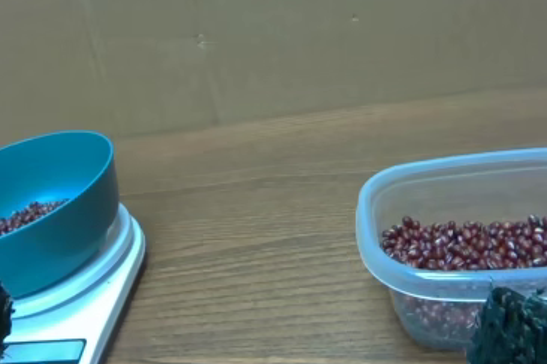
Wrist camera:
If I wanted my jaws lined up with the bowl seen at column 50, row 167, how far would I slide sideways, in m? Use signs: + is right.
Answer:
-0.185
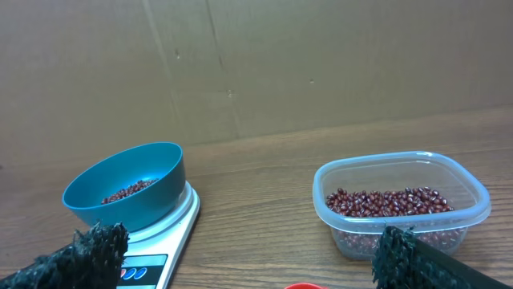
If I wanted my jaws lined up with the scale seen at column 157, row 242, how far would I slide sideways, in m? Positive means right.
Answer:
-0.129
